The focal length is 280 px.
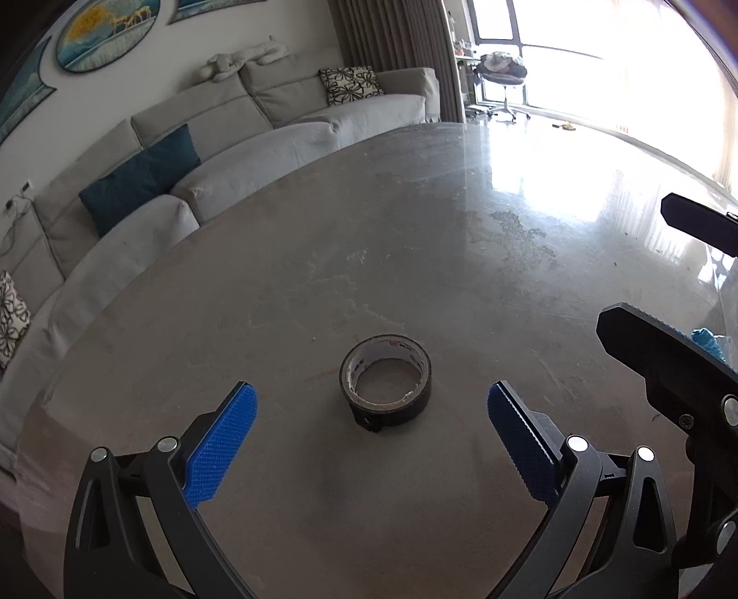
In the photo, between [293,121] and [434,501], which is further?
[293,121]

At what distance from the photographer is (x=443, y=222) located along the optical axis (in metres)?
0.26

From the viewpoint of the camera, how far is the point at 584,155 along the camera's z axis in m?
0.36

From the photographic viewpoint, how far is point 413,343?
0.15 metres

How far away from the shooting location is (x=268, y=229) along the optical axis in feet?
1.05

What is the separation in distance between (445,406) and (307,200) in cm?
31.8

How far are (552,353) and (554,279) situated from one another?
0.224ft

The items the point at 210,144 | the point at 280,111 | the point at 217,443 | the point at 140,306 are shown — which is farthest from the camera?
the point at 280,111

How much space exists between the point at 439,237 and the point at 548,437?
20.0cm

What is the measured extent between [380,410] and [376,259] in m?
0.14

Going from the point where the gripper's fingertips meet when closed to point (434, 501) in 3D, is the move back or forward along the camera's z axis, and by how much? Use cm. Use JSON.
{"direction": "back", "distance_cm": 2.4}

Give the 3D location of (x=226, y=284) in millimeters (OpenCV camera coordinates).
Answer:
(-143, -24, 257)

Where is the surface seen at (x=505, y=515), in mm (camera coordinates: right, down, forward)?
(61, 94, 92)

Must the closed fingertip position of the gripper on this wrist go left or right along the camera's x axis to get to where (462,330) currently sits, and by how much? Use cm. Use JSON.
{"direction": "right", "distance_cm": 5.7}

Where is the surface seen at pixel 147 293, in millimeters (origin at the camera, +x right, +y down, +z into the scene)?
(-297, -21, 294)

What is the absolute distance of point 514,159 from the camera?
1.170 feet

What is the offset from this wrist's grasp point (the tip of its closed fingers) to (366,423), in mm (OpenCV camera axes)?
(-2, 23, 6)

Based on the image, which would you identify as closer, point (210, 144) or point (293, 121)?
point (210, 144)

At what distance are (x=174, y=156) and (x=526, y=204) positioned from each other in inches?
55.38

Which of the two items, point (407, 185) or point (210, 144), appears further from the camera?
point (210, 144)

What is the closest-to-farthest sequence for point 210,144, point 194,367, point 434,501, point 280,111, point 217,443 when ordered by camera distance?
point 217,443 → point 434,501 → point 194,367 → point 210,144 → point 280,111

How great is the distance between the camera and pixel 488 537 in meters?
0.09

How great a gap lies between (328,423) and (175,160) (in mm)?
1413

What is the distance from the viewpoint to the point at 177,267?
0.32m

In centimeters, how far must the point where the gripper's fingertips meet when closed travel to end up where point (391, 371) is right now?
3.2

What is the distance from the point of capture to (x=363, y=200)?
0.32 meters

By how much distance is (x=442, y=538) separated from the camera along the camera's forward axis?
0.304ft
